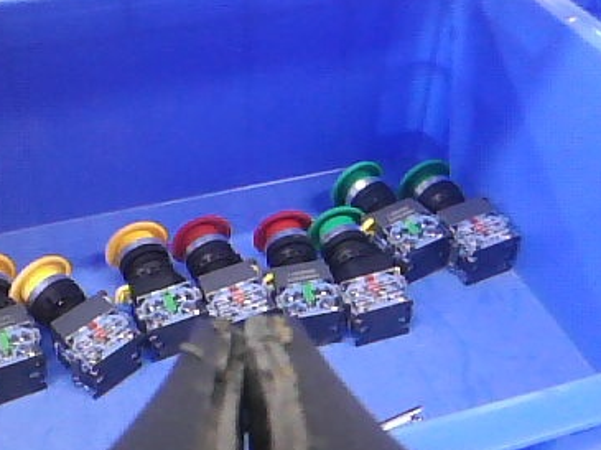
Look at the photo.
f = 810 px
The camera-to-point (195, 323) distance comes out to 43.5 cm.
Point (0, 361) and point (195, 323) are 10.1 cm apart.
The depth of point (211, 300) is 43.8 cm.
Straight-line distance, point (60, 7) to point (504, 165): 27.1 cm.
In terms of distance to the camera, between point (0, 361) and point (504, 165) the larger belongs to point (504, 165).
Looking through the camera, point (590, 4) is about 47.7 cm away.
